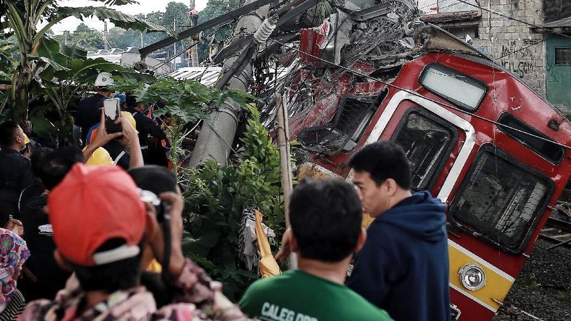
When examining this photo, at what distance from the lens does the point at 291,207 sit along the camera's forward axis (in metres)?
2.20

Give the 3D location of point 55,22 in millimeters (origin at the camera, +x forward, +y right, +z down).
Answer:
(7832, -2638, -1586)

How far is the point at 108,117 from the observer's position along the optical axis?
3.60 m

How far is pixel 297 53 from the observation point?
922cm

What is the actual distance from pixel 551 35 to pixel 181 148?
49.8 ft

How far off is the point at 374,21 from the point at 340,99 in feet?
5.93

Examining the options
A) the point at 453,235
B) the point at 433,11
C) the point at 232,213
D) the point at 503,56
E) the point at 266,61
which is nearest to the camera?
the point at 232,213

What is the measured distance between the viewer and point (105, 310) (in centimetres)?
170

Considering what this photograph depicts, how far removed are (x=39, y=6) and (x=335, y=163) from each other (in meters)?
4.21

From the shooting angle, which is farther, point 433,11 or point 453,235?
point 433,11

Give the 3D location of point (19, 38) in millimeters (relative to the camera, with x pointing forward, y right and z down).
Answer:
(7565, -2942, -1354)

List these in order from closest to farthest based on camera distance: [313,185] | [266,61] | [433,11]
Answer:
[313,185], [266,61], [433,11]

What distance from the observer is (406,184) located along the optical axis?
287 cm

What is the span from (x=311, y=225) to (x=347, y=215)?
4.8 inches

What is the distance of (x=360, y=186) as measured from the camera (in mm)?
2912

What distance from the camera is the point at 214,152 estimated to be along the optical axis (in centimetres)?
753

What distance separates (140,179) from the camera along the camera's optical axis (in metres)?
2.20

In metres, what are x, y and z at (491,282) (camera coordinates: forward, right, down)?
(5.82, 1.78, 1.06)

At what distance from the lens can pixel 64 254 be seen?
173 centimetres

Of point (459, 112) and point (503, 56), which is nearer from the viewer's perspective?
point (459, 112)

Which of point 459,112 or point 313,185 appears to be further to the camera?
point 459,112

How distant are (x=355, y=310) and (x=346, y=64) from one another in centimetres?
576

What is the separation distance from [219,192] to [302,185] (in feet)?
8.22
